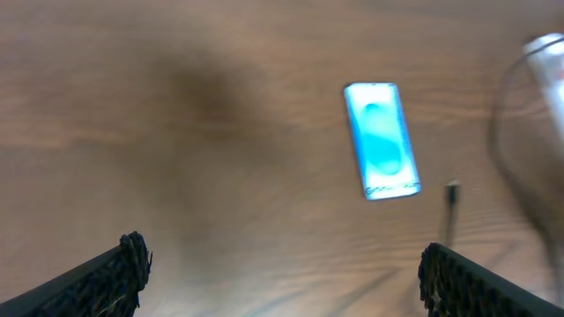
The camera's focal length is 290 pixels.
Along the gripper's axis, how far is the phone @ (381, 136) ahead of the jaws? 277 millimetres.
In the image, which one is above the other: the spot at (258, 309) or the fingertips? In the image, the fingertips are above the spot at (258, 309).
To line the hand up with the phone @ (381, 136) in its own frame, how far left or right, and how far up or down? You'd move 126 millimetres right and 65 millimetres down.
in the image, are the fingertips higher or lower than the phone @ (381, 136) The fingertips are lower in the image.
